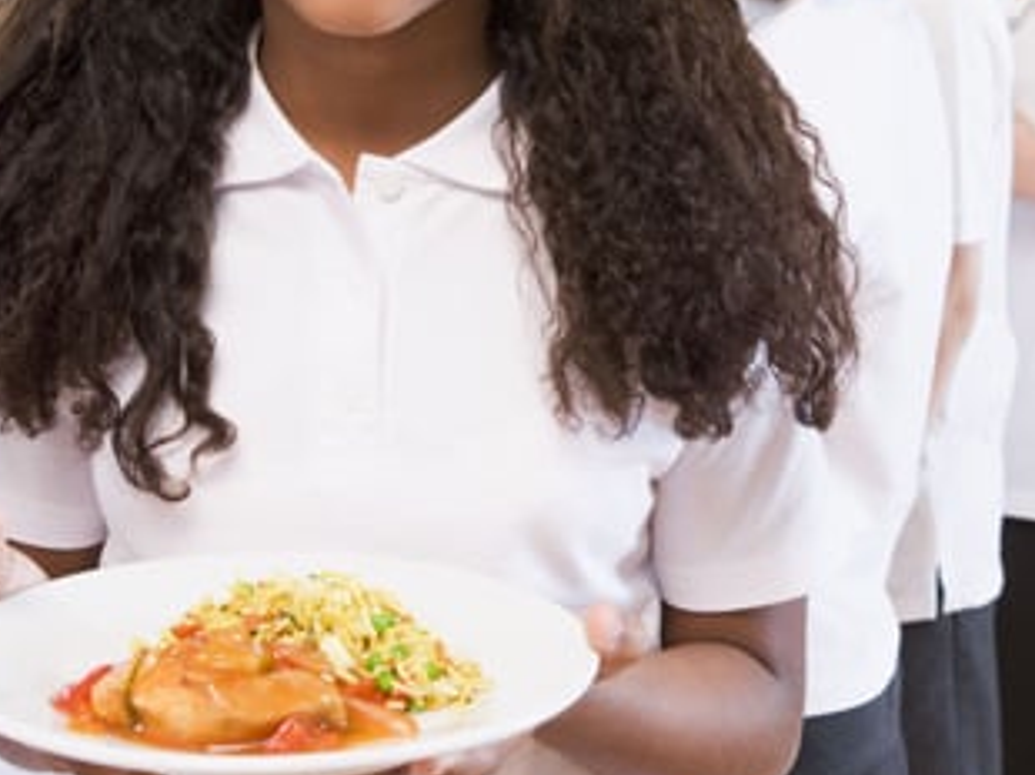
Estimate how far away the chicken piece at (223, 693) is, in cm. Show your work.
Opposite edges: (98, 693), (345, 693)
Actual size ≈ 9.6 cm
Apparent size = 345 − 98 = 247 px
Focal length ≈ 2310 px
Distance from the camera = focal length × actual size ÷ apparent size = 2310 × 9.6 ÷ 247 = 89.8 cm
